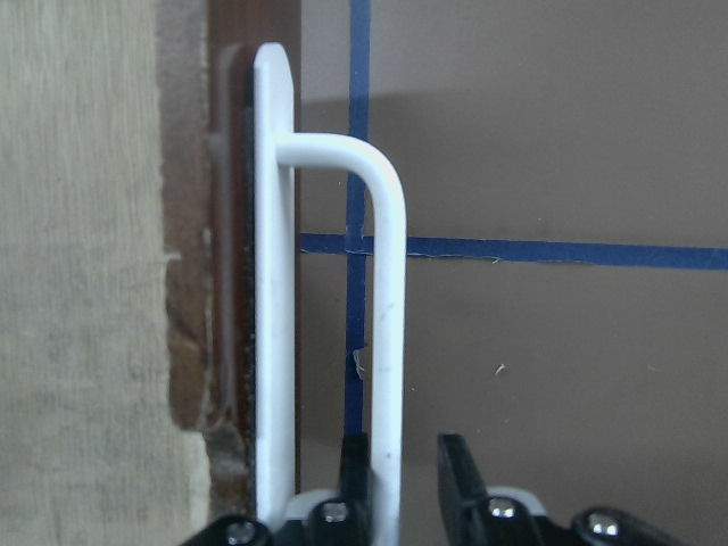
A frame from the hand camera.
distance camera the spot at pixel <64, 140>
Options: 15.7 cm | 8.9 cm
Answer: 15.7 cm
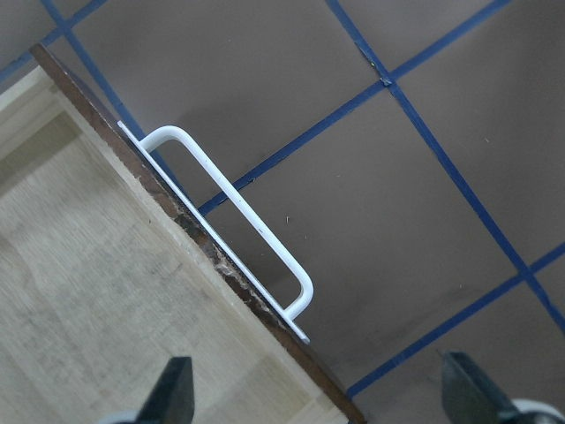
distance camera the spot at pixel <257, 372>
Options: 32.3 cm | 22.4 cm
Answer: 32.3 cm
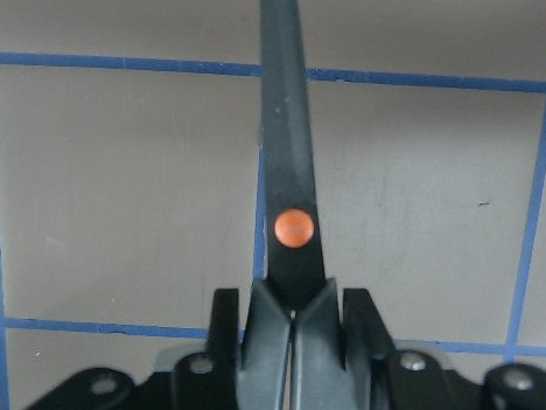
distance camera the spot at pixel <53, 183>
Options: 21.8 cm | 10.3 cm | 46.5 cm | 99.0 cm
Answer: 46.5 cm
